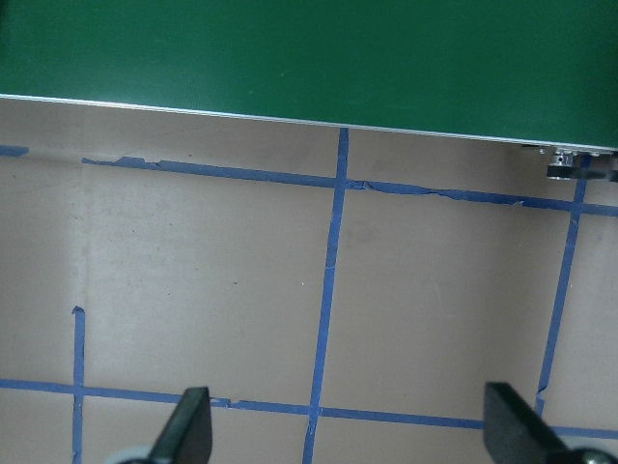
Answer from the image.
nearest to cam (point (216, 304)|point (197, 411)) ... Point (197, 411)
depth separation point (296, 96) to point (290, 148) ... 3 inches
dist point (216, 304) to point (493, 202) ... 12 inches
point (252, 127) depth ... 17 inches
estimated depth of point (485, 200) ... 17 inches
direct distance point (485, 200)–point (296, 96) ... 9 inches
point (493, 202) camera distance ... 18 inches
